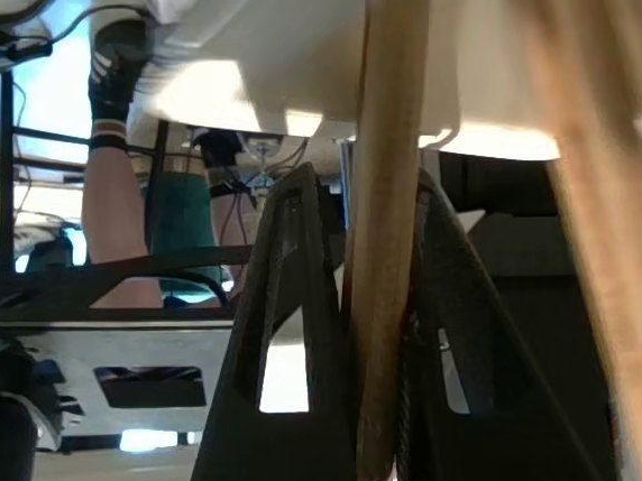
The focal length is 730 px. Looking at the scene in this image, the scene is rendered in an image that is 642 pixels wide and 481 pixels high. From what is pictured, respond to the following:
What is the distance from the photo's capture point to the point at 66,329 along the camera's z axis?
31.7 cm

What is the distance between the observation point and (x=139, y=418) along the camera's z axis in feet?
1.374

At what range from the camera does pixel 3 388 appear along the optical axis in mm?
330

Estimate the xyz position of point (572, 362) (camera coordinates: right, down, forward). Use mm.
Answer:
(111, 54, 328)

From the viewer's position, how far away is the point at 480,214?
1.214ft

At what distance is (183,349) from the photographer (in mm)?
336

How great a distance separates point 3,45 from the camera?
132.3 cm

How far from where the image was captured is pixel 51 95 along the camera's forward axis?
1620mm

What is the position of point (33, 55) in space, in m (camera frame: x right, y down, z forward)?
(-0.584, -0.374, 1.412)

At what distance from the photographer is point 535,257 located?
35.1 centimetres
